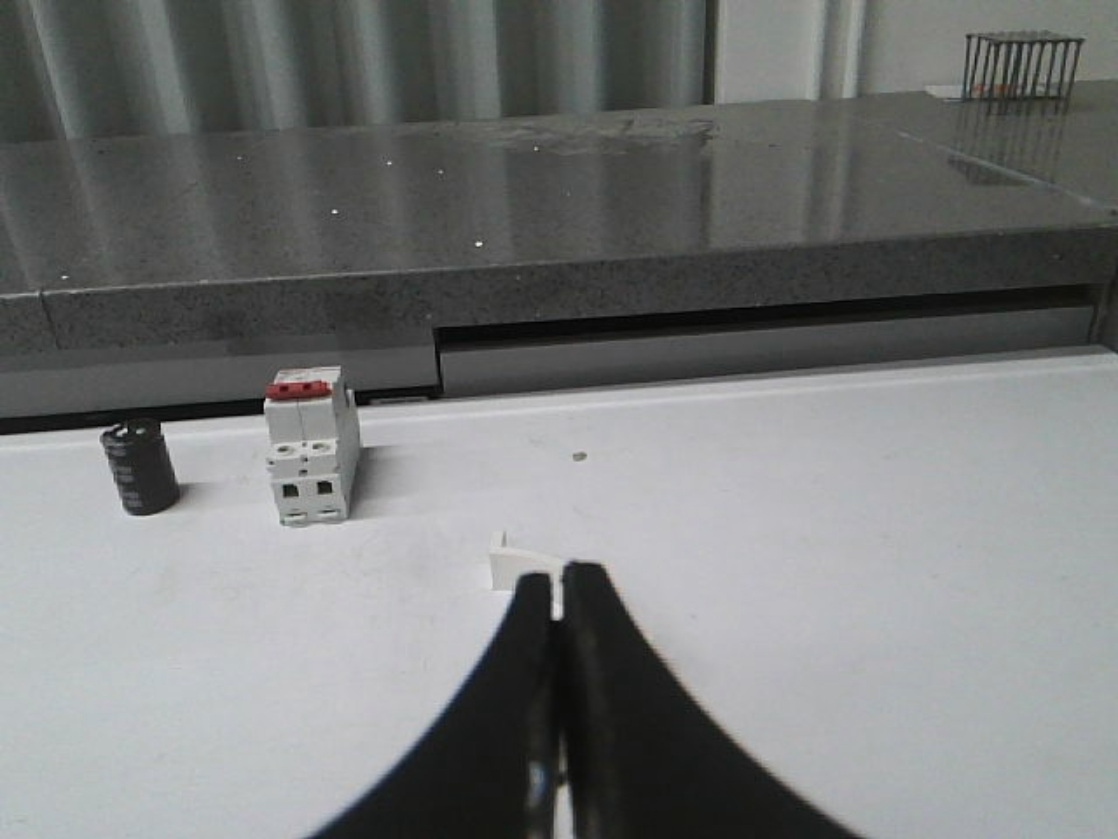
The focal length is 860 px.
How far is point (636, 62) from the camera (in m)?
1.061
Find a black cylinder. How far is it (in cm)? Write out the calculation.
Pixel: (142, 467)
Endpoints: (127, 422), (154, 513)
Size in pixels = sqrt((154 - 127)^2 + (513 - 422)^2) = 95 px
Physical size ≈ 5.2 cm
Distance from the camera = focal length * physical size / size in pixels = 860 * 5.2 / 95 = 47.1 cm
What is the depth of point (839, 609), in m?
0.386
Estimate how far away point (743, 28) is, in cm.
105.4
